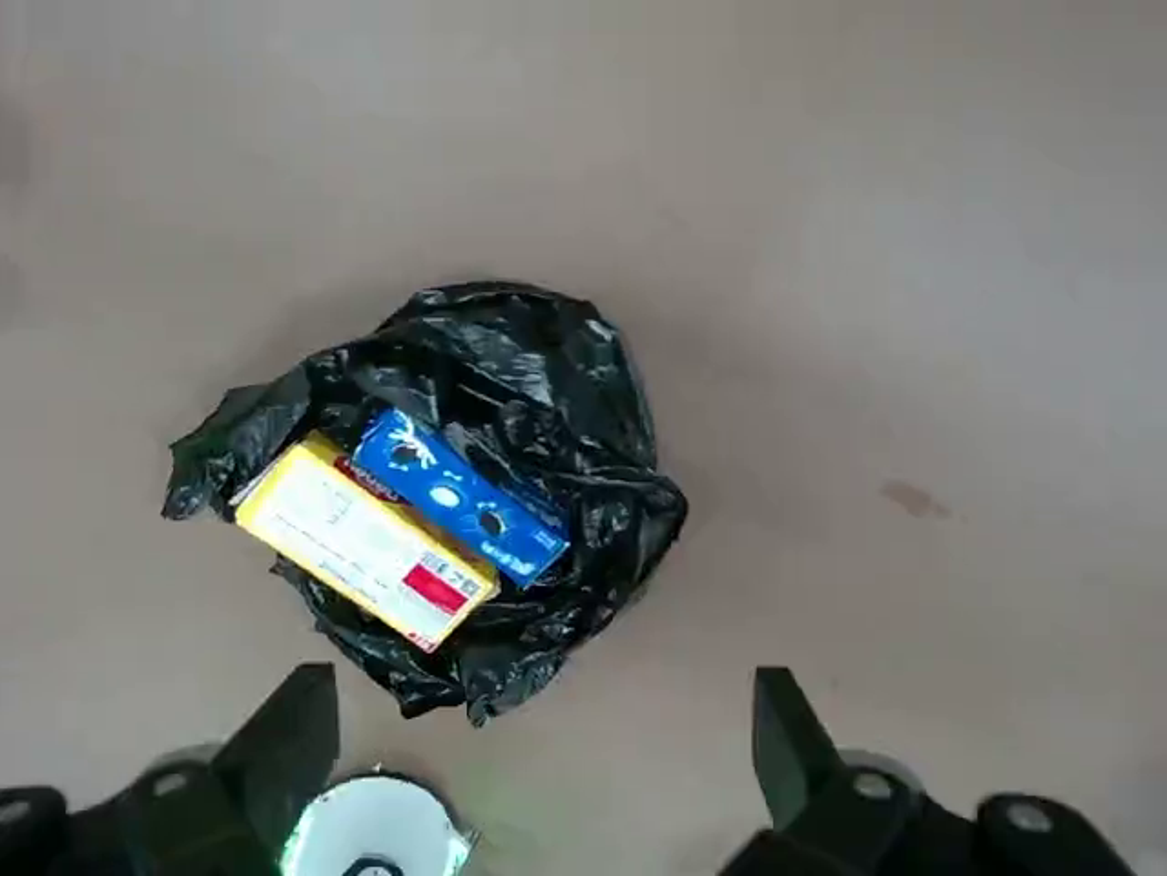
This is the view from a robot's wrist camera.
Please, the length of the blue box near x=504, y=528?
~17.6 cm

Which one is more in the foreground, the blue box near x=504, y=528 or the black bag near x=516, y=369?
the black bag

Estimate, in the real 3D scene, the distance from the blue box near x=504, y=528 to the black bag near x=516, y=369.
~14.3 cm

